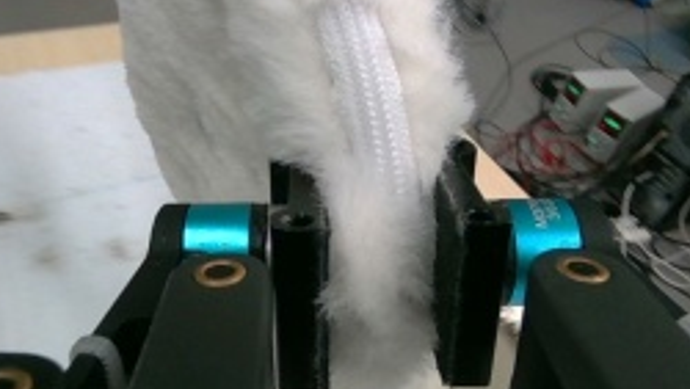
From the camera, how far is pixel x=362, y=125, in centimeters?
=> around 10.0 cm
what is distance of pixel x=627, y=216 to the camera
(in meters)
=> around 1.534 m
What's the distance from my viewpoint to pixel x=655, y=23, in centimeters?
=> around 253.5 cm
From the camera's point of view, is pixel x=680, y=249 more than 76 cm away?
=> yes
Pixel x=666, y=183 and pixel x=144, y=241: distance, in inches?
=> around 55.0 in
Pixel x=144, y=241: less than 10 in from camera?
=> no
